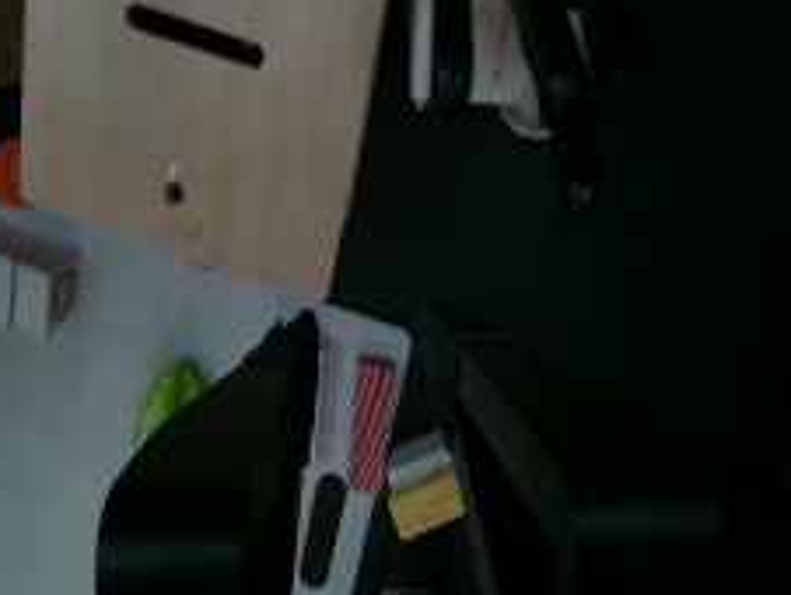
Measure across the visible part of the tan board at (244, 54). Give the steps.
True size ≈ 14.3 cm
Edge pixels: (25, 46), (371, 59)
Size in pixels = √((371 − 25)² + (59 − 46)²) = 346 px
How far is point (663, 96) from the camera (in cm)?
31.2
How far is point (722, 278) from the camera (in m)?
0.33
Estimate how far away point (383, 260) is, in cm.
34.4
